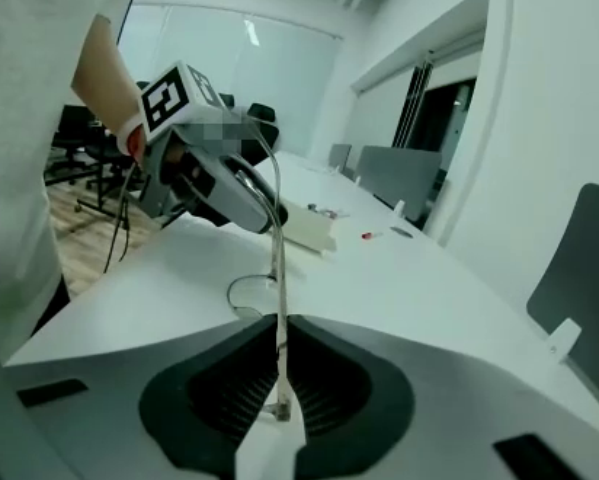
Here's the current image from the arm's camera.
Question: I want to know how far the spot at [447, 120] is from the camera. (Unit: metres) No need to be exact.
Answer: 1.00 metres.

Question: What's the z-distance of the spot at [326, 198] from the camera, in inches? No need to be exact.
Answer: 28 inches.

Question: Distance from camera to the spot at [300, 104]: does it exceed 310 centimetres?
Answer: No.

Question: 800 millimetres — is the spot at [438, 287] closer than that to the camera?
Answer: Yes.

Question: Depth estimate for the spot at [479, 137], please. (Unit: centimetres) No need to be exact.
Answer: 53 centimetres.

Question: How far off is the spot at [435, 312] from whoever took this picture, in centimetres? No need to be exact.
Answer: 28 centimetres.

